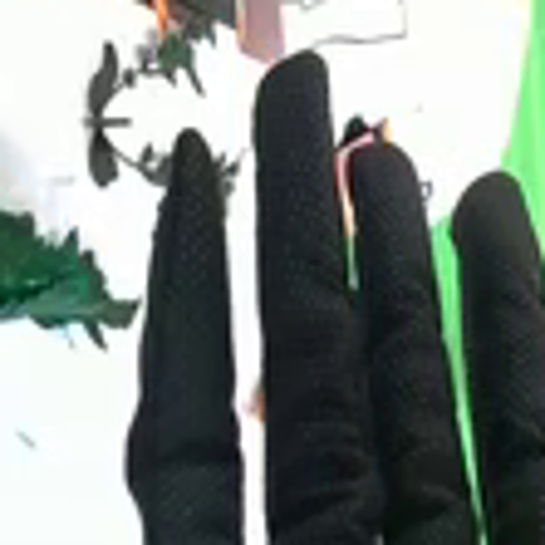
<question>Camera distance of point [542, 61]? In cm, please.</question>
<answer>130.4 cm</answer>
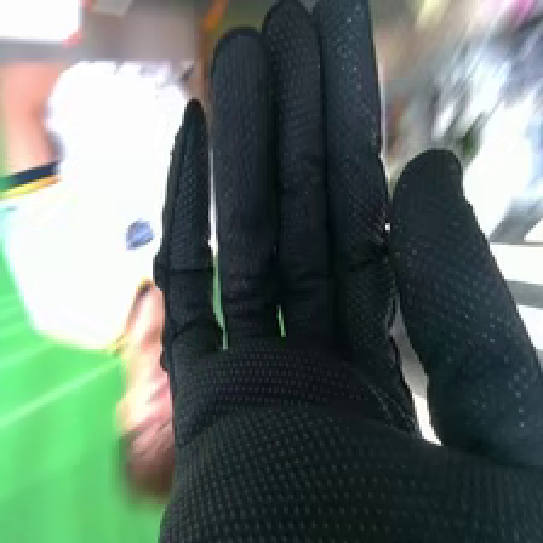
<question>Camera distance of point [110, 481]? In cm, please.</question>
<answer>116.4 cm</answer>
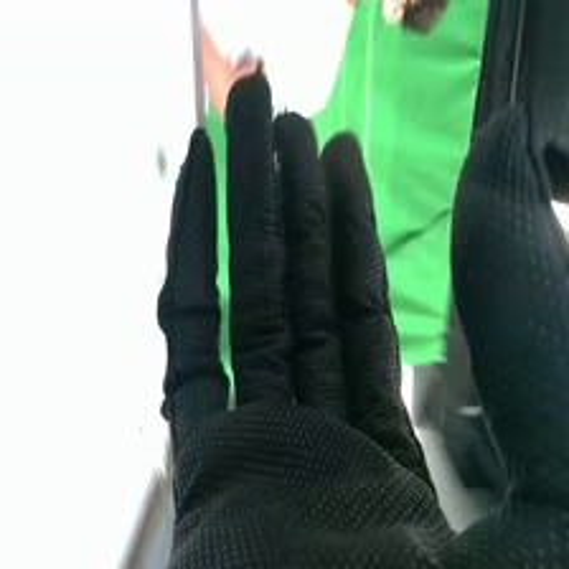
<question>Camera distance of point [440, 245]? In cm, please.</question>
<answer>146.7 cm</answer>
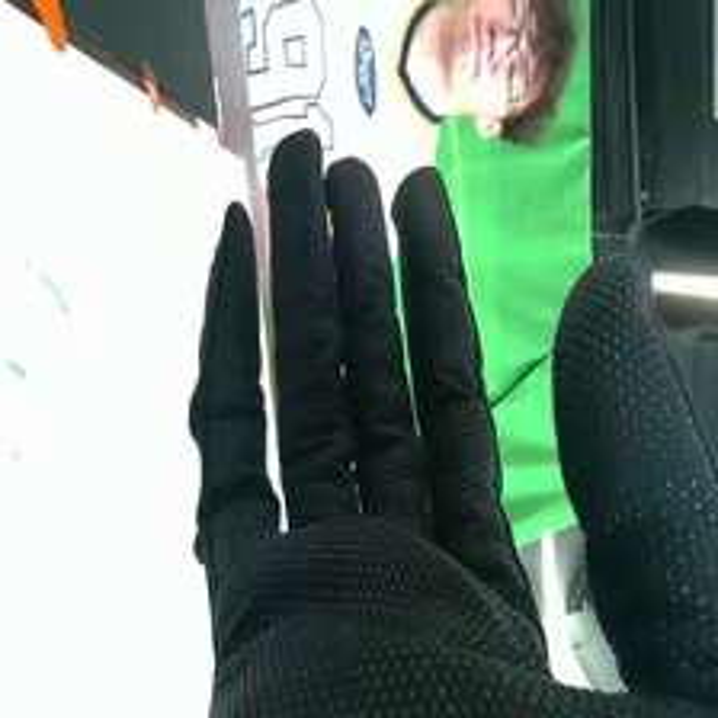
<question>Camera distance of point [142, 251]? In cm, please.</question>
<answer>22.9 cm</answer>
